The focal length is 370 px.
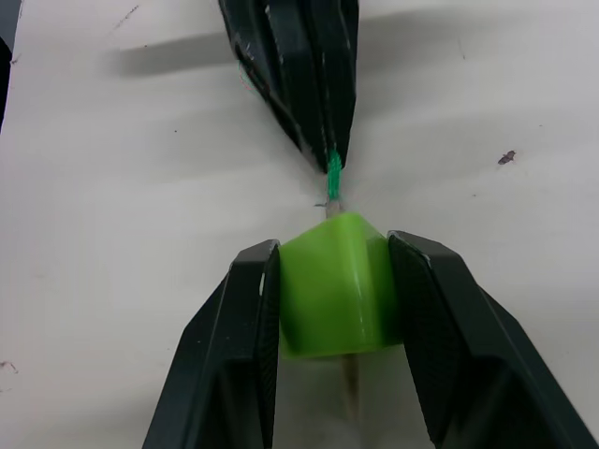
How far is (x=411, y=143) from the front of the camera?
11.6 cm

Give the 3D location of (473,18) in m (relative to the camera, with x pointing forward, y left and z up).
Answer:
(0.138, -0.066, 0.078)

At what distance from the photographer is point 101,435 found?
0.280ft

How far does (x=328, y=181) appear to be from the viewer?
0.102 metres

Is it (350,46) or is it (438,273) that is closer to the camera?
(438,273)

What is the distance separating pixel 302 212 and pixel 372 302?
0.039 m

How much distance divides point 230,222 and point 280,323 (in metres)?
0.034

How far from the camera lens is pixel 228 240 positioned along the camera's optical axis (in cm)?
10.4

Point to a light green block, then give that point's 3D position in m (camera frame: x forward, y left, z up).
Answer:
(329, 282), at (0.080, -0.006, -0.013)

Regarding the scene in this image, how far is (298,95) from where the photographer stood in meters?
0.091

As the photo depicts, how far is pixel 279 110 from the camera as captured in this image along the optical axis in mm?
99

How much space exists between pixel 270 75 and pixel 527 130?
0.086 m

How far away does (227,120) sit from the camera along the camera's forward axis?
122mm

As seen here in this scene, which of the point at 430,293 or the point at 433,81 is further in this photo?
the point at 433,81

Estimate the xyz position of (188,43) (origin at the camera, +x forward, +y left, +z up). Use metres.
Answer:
(0.137, 0.042, 0.068)

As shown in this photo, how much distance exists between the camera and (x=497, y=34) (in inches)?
5.30

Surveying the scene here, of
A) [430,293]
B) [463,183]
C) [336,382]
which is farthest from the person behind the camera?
[463,183]

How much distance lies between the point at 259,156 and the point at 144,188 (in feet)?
0.120
